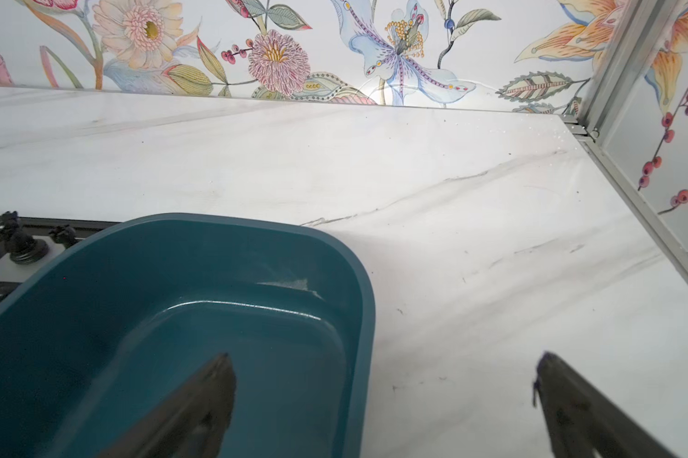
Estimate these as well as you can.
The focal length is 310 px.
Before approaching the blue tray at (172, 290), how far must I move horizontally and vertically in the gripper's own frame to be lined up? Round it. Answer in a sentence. Shift 13 centimetres to the left and 5 centimetres down.
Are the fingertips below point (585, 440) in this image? No.
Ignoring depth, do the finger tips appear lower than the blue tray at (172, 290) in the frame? Yes.
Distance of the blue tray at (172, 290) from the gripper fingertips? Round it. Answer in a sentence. It measures 17 centimetres.
